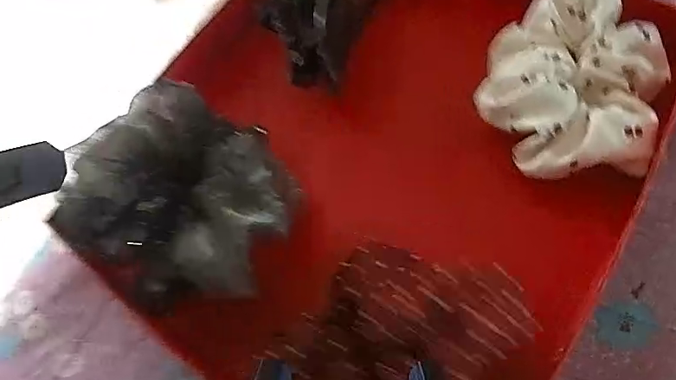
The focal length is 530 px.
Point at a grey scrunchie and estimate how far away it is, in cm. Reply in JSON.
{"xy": [174, 202], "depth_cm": 21.1}
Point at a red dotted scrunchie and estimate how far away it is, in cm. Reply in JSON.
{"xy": [408, 324], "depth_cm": 16.0}
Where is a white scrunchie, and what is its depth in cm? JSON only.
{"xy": [576, 77], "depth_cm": 19.3}
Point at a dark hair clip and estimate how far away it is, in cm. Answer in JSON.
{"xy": [325, 8], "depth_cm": 23.7}
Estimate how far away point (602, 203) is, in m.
0.19
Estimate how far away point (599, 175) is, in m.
0.20
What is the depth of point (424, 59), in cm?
24.8
